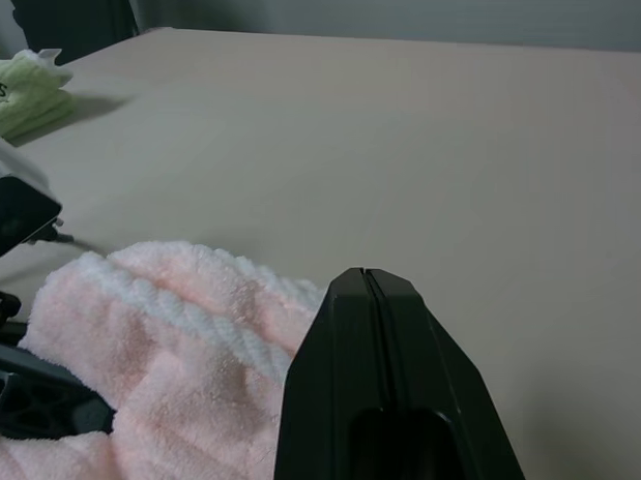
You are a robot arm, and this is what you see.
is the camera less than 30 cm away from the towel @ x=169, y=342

yep

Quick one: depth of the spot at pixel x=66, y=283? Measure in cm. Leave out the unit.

11.8

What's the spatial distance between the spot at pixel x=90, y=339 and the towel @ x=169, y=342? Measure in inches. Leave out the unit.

0.9

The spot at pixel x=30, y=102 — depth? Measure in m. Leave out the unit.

0.411

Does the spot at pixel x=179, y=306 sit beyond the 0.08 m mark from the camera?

yep

